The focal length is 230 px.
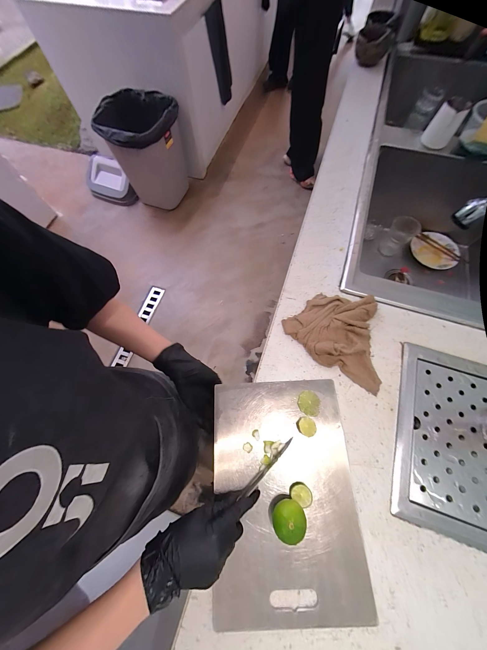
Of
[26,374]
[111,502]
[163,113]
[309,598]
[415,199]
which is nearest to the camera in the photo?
[26,374]

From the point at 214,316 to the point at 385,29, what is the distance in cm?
128.4

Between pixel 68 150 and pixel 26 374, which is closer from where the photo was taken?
pixel 26 374

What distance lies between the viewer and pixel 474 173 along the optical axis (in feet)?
2.238

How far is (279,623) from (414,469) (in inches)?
11.79

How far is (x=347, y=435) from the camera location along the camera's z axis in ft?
1.311

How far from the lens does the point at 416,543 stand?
1.119ft

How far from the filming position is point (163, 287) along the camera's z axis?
4.610ft

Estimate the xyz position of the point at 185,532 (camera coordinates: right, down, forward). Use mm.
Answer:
(-76, 273, 297)

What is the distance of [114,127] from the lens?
1.184 metres

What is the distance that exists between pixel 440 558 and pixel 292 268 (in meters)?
0.543

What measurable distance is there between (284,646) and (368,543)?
17.3 cm

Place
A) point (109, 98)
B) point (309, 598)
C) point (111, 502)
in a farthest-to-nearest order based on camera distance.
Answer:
1. point (109, 98)
2. point (309, 598)
3. point (111, 502)

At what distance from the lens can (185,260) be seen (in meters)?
1.487

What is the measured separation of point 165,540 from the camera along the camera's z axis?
29.1 cm

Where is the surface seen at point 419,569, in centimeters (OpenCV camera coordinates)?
(25.8, 35.8, 33.1)

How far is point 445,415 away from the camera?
0.408 metres

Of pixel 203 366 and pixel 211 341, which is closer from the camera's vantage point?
pixel 203 366

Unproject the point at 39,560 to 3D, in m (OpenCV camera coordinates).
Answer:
(-0.168, 0.194, 0.186)

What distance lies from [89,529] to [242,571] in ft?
0.777

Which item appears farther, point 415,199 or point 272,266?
point 272,266

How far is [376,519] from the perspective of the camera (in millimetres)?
353

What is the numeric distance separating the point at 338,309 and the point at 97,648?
0.554 metres
